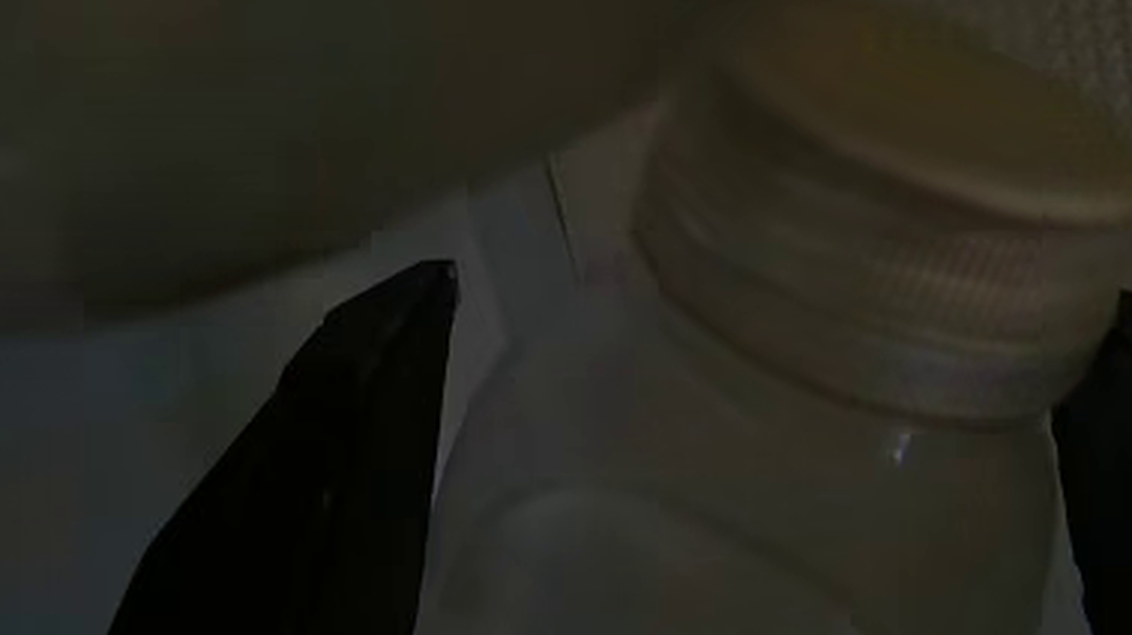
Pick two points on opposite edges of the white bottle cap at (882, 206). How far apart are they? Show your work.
True size: about 3.3 cm
Edges: (679, 105), (1110, 320)
Apparent size = sqrt((1110 - 679)^2 + (320 - 105)^2) = 482 px
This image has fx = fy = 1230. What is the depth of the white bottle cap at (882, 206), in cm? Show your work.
Distance = focal length * true size / apparent size = 1230 * 3.3 / 482 = 8.4 cm
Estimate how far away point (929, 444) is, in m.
0.09
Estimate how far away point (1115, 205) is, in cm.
8.4
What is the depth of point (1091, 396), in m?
0.08
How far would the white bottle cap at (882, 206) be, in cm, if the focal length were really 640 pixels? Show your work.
Distance = focal length * true size / apparent size = 640 * 3.3 / 482 = 4.4 cm
